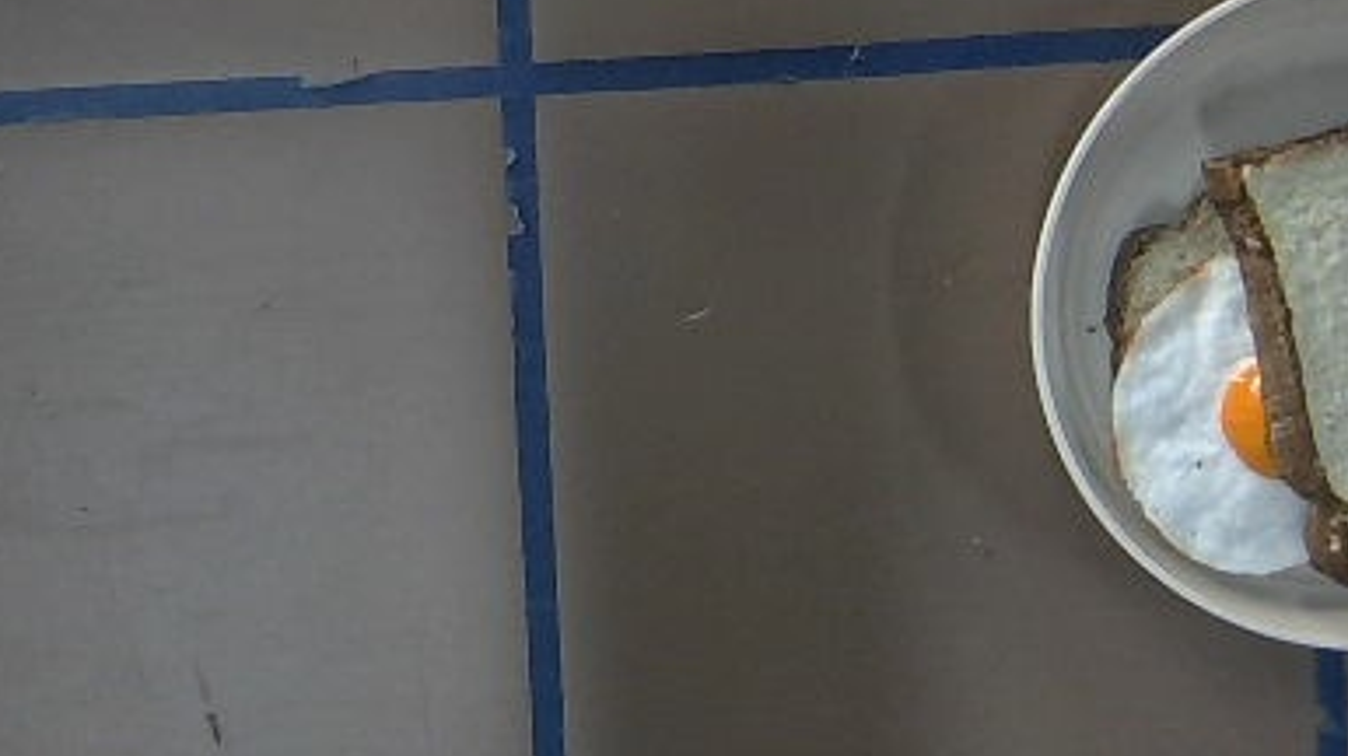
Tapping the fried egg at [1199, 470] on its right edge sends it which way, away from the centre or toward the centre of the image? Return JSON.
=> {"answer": "toward the centre"}
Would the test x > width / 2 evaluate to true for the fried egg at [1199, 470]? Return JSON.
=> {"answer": "yes"}
